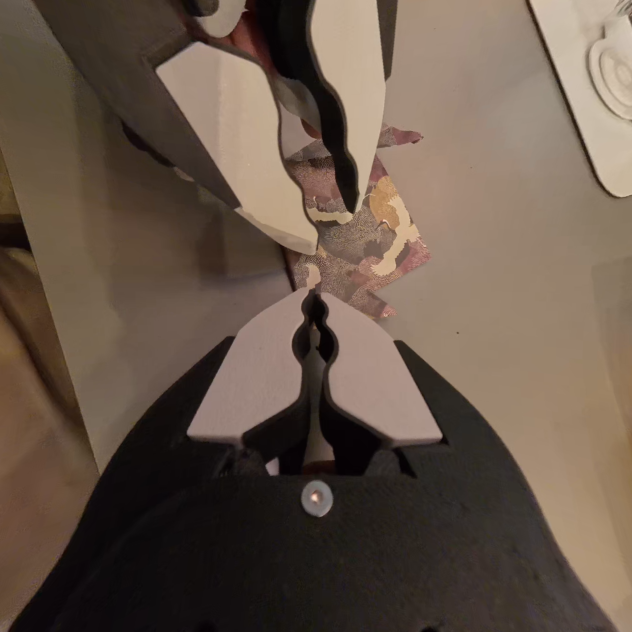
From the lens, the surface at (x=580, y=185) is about 23.7 centimetres away.
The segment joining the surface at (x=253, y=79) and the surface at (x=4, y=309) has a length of 18.2 centimetres.
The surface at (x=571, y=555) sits 17.7 centimetres from the camera.
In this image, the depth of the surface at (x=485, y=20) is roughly 22.8 centimetres.
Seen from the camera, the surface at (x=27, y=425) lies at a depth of 13.4 centimetres.
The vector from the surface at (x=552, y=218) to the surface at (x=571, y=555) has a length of 24.6 centimetres.
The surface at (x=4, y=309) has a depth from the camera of 14.7 centimetres.
